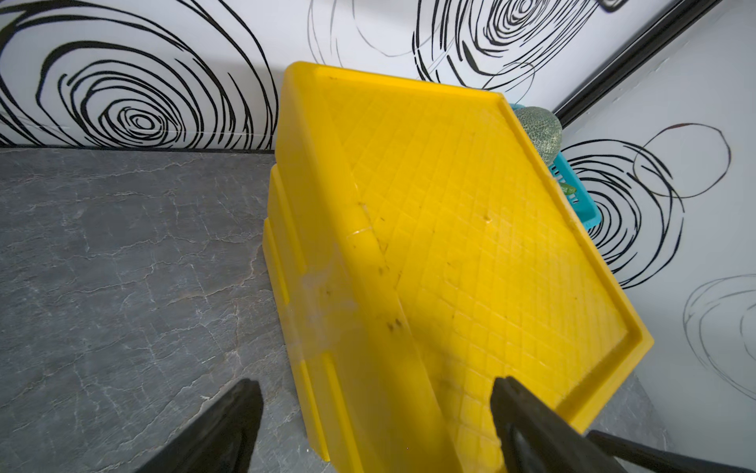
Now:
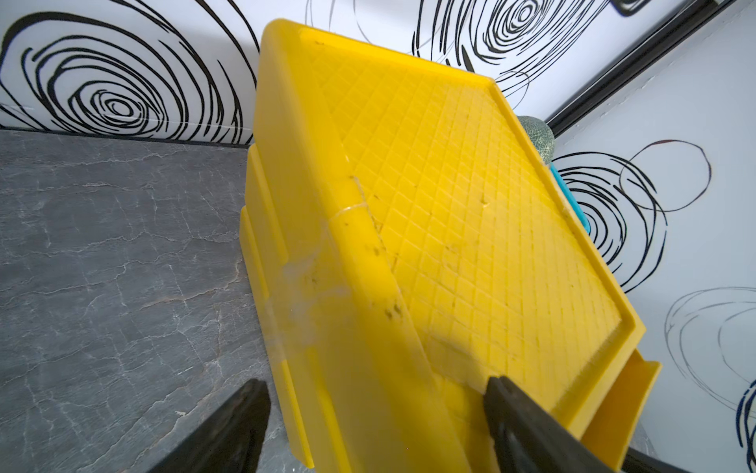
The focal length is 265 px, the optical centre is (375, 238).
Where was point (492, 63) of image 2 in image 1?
[494, 56]
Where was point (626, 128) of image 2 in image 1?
[640, 113]
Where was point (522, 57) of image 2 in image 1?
[526, 48]
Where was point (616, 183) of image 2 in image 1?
[629, 171]
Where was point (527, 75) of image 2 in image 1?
[532, 65]
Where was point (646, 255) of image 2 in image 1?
[662, 243]
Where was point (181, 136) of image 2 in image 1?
[197, 145]
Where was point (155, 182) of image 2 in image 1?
[176, 189]
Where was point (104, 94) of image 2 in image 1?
[129, 110]
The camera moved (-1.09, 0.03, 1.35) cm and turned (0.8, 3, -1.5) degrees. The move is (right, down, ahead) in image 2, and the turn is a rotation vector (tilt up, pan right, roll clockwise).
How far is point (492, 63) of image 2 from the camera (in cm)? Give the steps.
In image 1: (494, 56)
Lens distortion: small, but non-square pixels can throw off triangulation
Estimated depth ≈ 41.7 cm
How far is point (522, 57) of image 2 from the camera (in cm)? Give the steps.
In image 1: (526, 48)
Lens distortion: small, but non-square pixels can throw off triangulation
Estimated depth ≈ 42.9 cm
